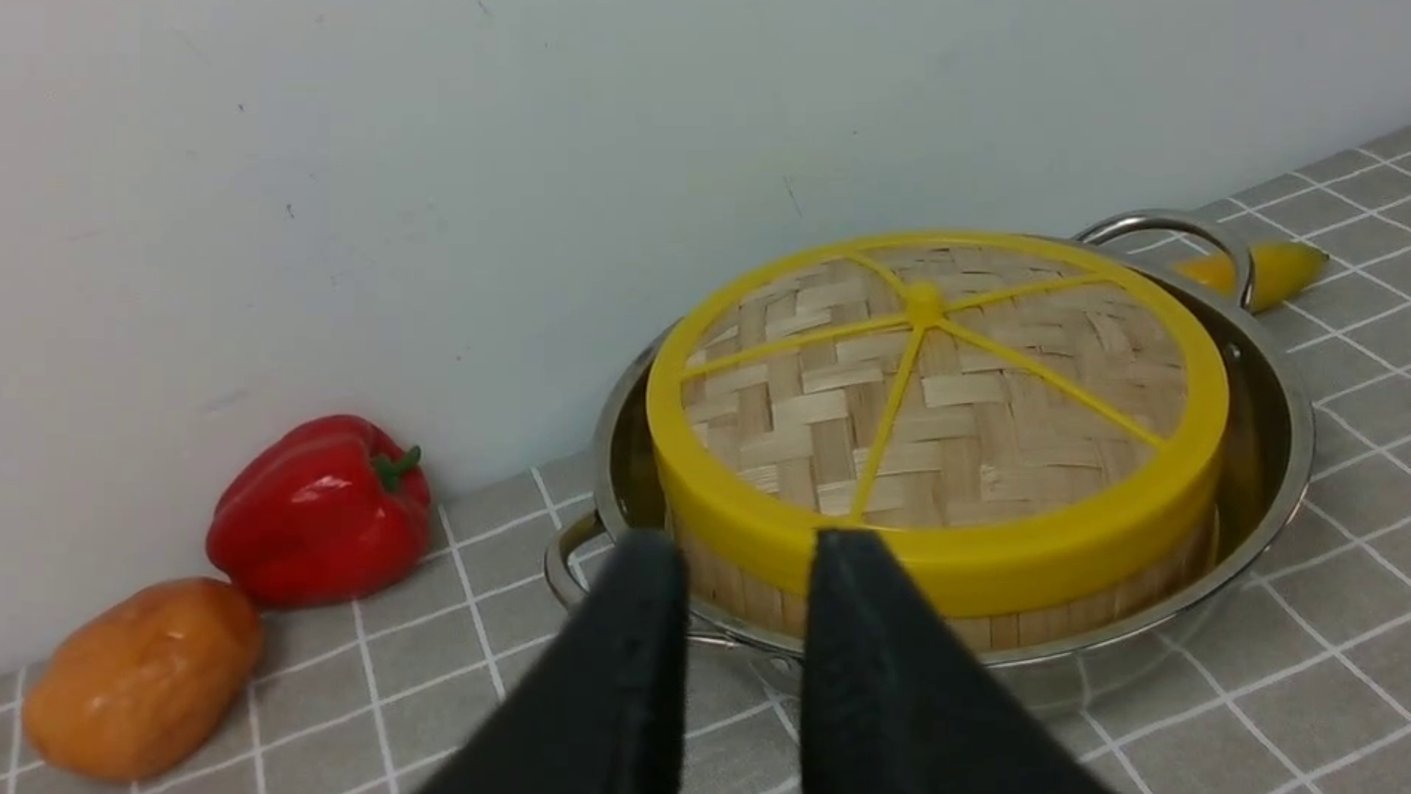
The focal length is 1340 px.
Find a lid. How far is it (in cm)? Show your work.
Location: (1031, 475)
Endpoints: (650, 378), (1214, 457)
Apparent span = sqrt((1214 - 650)^2 + (457 - 378)^2) = 570 px
Physical span ≈ 21.1 cm
Distance = focal length * physical span / apparent span = 1340 * 21.1 / 570 = 49.6 cm
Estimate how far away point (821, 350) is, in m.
0.514
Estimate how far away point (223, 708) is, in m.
0.533
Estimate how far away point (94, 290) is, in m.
0.549
